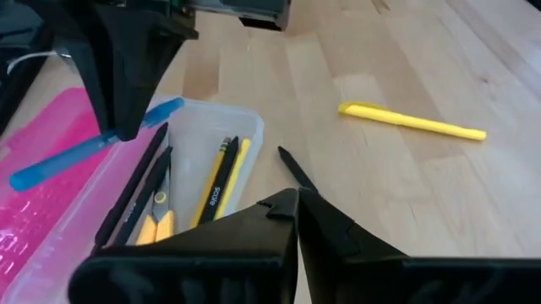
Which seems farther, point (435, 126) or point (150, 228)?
point (435, 126)

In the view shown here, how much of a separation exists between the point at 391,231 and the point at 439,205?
0.154ft

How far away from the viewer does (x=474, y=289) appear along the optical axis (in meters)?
0.035

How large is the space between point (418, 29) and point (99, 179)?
1.343 feet

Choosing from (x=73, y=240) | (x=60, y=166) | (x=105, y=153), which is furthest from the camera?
(x=105, y=153)

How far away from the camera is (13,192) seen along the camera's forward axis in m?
0.292

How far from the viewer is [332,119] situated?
0.293 meters

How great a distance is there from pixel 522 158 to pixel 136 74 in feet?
1.020

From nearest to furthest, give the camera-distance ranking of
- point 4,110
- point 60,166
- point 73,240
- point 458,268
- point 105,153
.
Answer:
point 458,268 → point 60,166 → point 73,240 → point 105,153 → point 4,110

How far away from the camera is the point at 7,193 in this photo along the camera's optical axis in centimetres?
28.9

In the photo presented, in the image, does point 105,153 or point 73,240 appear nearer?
point 73,240

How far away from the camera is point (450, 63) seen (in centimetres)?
31.3

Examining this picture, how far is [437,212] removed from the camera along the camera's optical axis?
0.729ft

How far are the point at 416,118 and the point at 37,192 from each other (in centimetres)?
40.2

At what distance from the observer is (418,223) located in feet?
0.720

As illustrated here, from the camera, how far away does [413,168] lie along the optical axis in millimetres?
247

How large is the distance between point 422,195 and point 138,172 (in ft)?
0.868

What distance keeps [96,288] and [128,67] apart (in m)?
0.140

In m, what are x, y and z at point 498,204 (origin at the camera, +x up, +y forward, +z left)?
(-0.040, 0.219, -0.182)

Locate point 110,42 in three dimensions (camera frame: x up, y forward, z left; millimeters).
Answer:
(64, 155, 93)

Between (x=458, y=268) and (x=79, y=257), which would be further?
(x=79, y=257)

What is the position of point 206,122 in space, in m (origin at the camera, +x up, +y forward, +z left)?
(0.035, 0.292, 0.071)

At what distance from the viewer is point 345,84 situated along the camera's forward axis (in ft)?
1.049
